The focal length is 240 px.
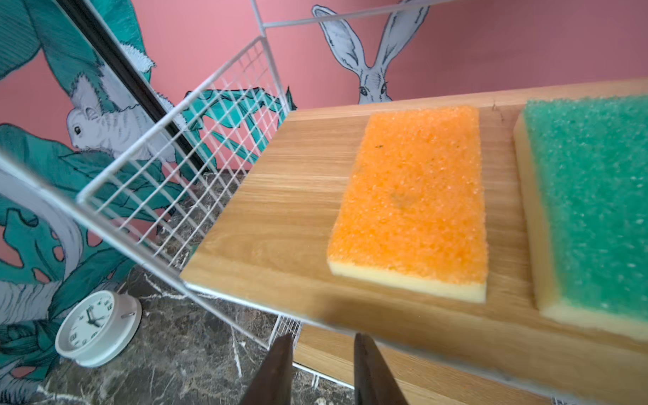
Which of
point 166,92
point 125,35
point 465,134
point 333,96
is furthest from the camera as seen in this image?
point 166,92

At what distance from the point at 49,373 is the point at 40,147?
0.40 m

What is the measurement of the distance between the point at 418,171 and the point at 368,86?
341mm

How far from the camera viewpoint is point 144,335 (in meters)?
0.41

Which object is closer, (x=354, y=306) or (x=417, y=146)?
(x=354, y=306)

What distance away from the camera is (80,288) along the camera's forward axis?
0.49 m

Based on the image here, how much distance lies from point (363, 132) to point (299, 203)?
0.08 m

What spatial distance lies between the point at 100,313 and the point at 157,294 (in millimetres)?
86

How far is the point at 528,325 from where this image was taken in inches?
3.63

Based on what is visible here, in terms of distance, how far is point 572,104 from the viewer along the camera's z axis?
0.433 ft

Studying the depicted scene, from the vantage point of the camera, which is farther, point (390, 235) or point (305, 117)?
point (305, 117)

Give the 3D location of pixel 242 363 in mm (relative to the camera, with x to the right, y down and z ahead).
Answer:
(-122, 224, 348)

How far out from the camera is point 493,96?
18.6 cm

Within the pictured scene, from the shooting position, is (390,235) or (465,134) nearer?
(390,235)

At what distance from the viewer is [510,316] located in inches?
3.76

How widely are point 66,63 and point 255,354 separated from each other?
24.22 inches

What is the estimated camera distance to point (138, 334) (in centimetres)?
41.9

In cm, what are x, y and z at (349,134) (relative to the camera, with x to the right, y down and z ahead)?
(2.1, -5.3, 20.5)

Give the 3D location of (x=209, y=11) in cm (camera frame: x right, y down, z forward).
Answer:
(-19.6, -30.4, 41.4)

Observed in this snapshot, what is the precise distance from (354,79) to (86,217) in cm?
40.8

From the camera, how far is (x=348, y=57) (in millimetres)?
400

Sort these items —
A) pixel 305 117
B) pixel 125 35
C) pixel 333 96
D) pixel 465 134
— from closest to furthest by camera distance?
pixel 465 134
pixel 305 117
pixel 333 96
pixel 125 35

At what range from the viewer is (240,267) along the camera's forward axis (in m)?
0.15
